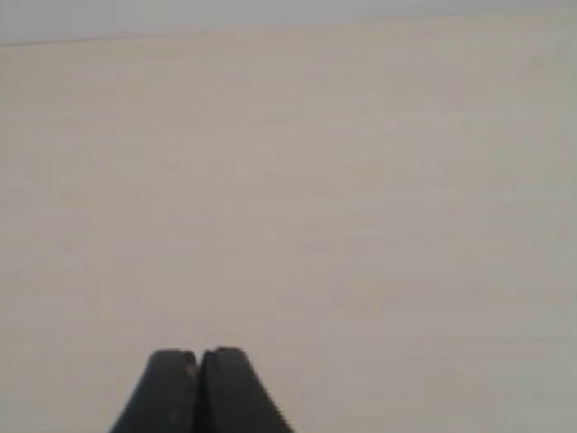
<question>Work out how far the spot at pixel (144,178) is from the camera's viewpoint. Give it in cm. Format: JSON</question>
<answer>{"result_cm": 48.4}</answer>
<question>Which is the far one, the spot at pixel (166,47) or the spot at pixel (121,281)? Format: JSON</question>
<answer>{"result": "spot at pixel (166,47)"}</answer>
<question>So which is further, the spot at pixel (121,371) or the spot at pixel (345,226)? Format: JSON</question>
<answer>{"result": "spot at pixel (345,226)"}</answer>
